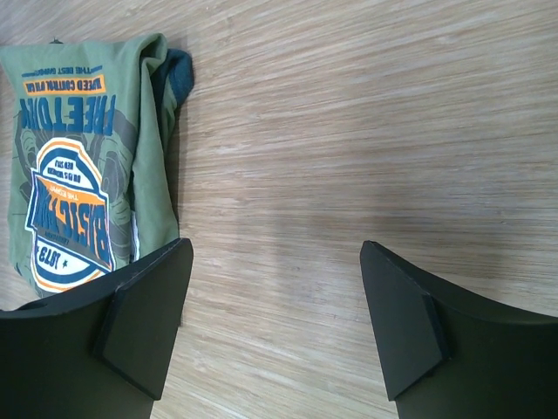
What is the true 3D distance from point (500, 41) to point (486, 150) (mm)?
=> They're about 42 mm apart.
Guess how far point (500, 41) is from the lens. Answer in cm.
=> 13.1 cm from the camera.
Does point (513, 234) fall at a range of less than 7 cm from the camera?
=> nope
